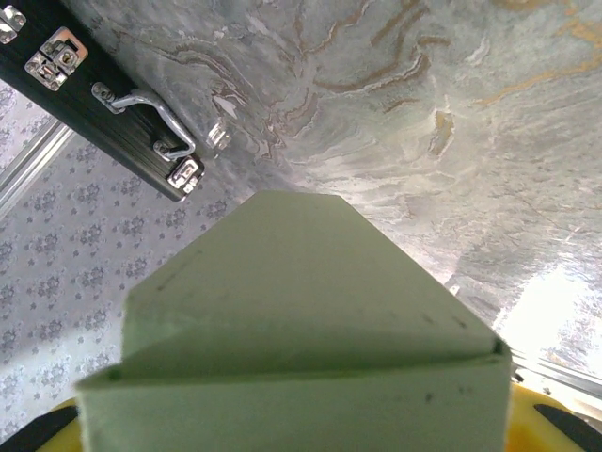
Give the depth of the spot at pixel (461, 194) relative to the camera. Estimated at 13.9 cm.
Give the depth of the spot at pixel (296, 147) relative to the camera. Estimated at 21.1 cm.
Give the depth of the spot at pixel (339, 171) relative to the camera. Estimated at 20.3 cm.
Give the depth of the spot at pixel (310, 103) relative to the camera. Estimated at 15.1 cm.
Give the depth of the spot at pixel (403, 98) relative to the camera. Estimated at 11.1 cm.
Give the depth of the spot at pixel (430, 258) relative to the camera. Estimated at 23.6 cm.
